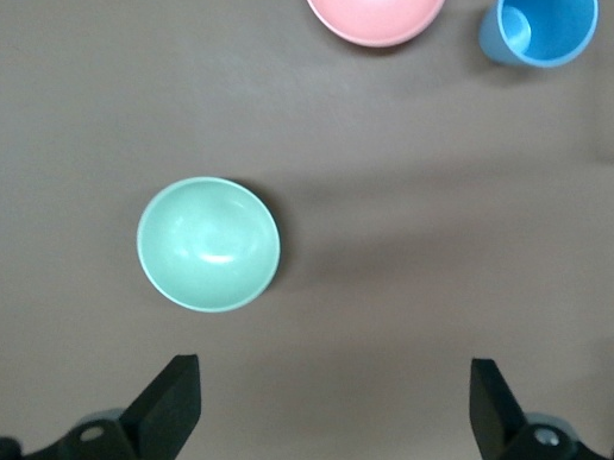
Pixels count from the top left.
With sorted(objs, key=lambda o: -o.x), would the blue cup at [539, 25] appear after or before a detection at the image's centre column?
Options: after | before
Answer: before
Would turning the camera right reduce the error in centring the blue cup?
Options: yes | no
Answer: yes
